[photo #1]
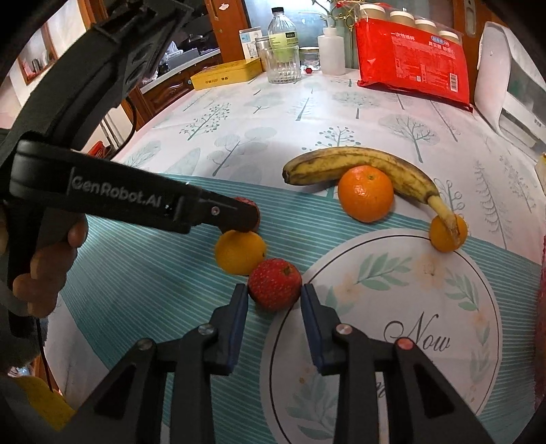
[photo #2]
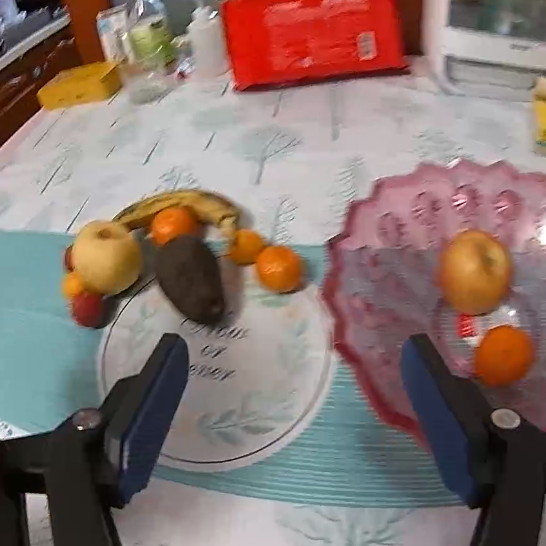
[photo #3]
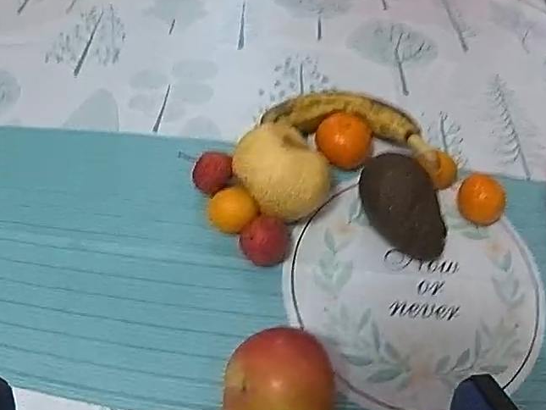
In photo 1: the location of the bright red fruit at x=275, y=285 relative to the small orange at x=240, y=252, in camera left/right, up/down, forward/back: 2 cm to the right, 2 cm down and 2 cm back
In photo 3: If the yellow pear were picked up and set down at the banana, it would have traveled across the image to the right.
